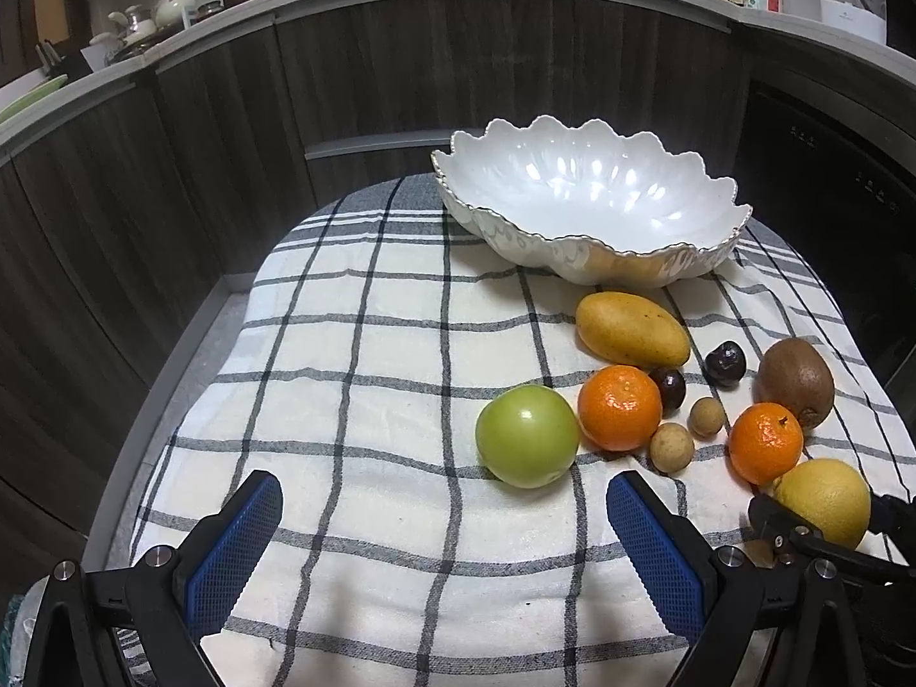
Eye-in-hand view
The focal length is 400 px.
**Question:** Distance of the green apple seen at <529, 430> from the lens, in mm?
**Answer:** 160 mm

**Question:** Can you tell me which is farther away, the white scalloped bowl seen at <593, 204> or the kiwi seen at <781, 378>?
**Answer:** the white scalloped bowl

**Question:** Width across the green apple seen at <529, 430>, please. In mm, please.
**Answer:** 46 mm

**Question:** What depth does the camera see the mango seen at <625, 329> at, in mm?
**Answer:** 212 mm

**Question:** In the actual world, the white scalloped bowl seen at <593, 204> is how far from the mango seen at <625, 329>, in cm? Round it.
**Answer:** 21 cm

